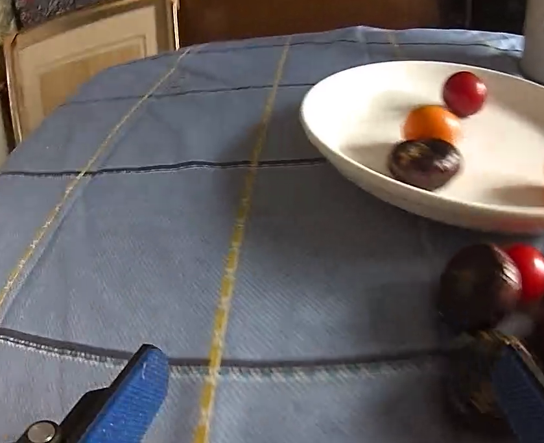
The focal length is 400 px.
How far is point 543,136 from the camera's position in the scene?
281mm

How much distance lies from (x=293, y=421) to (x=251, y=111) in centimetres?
29.5

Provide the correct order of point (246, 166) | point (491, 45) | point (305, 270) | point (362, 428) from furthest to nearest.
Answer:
1. point (491, 45)
2. point (246, 166)
3. point (305, 270)
4. point (362, 428)

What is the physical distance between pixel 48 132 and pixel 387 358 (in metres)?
0.43

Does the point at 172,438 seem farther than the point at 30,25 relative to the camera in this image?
No

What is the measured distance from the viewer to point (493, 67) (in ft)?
1.45

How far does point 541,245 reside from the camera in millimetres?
195

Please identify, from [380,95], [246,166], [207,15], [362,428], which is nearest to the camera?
[362,428]

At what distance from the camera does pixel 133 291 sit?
0.21 m

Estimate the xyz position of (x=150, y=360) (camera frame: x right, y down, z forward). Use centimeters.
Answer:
(-3.6, 3.9, 10.5)

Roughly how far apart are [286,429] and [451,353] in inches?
3.08

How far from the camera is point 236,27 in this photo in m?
1.10

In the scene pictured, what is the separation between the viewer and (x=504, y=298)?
5.62 inches

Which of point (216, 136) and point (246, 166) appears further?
point (216, 136)

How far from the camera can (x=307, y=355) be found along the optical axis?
0.551 feet

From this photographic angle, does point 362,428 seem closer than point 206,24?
Yes

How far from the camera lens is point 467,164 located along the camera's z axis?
10.15 inches

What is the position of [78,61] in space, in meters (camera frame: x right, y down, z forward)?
(-0.632, -0.506, 1.098)

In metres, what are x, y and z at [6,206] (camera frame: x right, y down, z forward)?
(-0.240, -0.016, 0.300)

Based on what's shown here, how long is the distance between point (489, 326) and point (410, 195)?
0.07 metres

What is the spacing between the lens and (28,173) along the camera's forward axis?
1.113 feet

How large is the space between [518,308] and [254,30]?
1.14 meters

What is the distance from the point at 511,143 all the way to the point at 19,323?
0.37 meters
